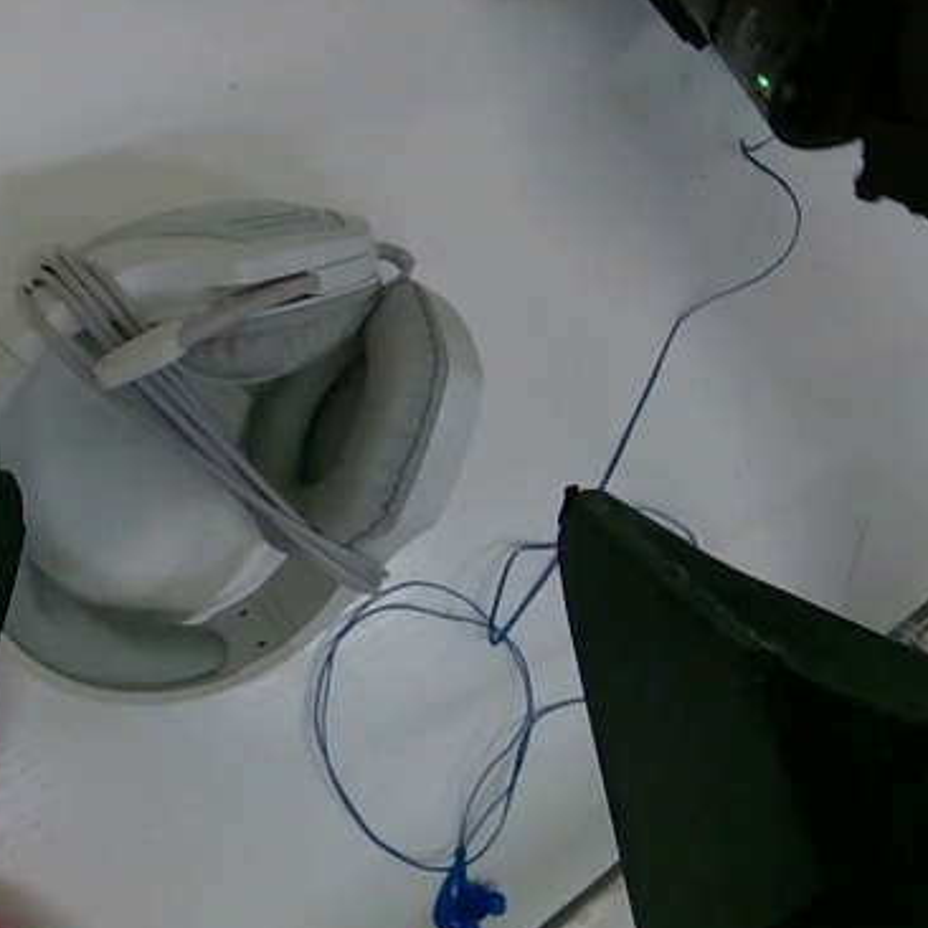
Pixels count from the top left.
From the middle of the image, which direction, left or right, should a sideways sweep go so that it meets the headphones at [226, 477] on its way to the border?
left
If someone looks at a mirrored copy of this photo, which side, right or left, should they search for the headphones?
right
